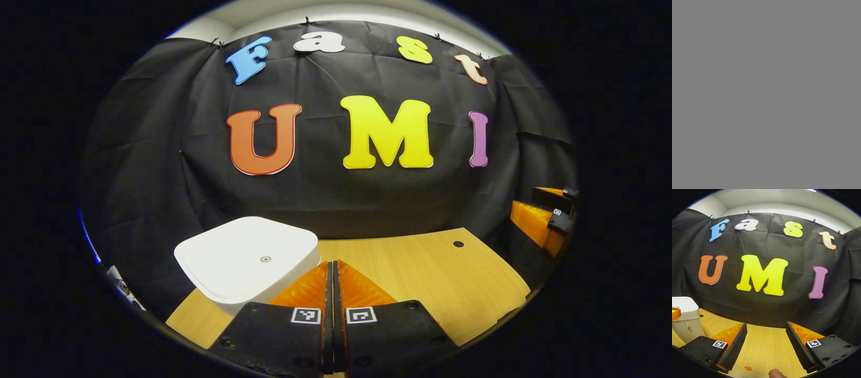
1. Please give distance of point (317, 282) from the wooden table @ (430, 273). [centimetres] Tell me briefly.
The straight-line distance between point (317, 282) and the wooden table @ (430, 273) is 49.3 centimetres.
2. Please give distance of point (238, 109) from point (217, 219). [centimetres] Tell me briefly.
The straight-line distance between point (238, 109) and point (217, 219) is 53.2 centimetres.
3. Please give distance of point (199, 216) from point (438, 209). [centimetres] Tell me briefly.
The straight-line distance between point (199, 216) and point (438, 209) is 102.6 centimetres.
